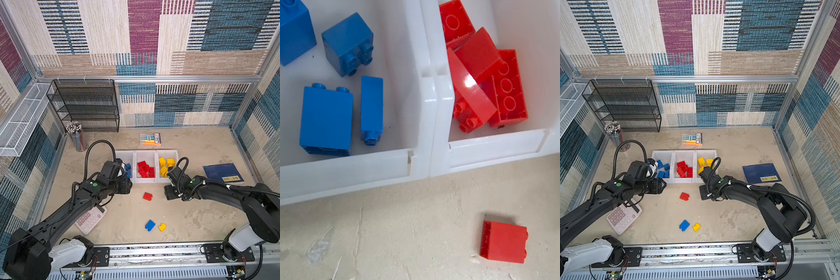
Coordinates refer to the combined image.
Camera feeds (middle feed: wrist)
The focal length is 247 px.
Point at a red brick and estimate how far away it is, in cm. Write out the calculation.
Position in the image: (504, 241)
Edge pixels: (481, 239), (525, 244)
Apparent size = √((525 - 481)² + (244 - 239)²) = 44 px
True size ≈ 4.2 cm
Depth = focal length × true size / apparent size = 247 × 4.2 / 44 = 23.6 cm
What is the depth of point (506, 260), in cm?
22.4
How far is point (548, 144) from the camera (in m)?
0.219
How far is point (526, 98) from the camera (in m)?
0.235
